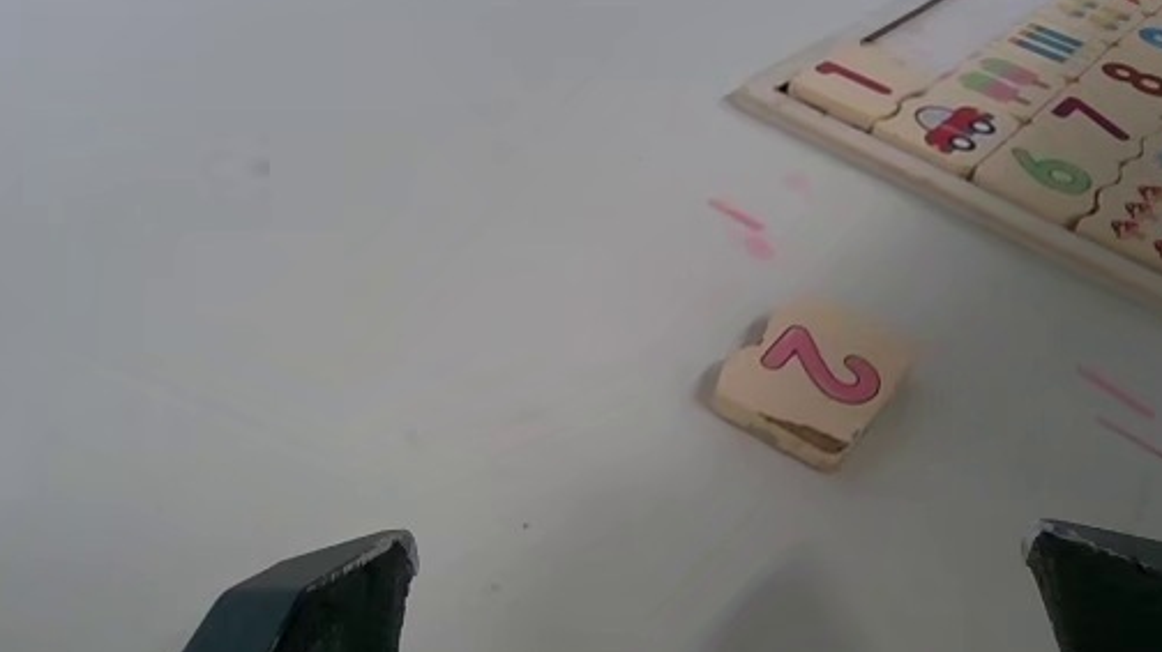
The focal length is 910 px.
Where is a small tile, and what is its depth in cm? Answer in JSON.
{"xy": [805, 388], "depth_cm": 16.5}
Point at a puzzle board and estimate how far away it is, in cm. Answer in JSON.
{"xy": [1133, 123], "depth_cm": 24.7}
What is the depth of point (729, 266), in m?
0.193
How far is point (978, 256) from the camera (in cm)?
20.6
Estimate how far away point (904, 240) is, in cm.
20.7
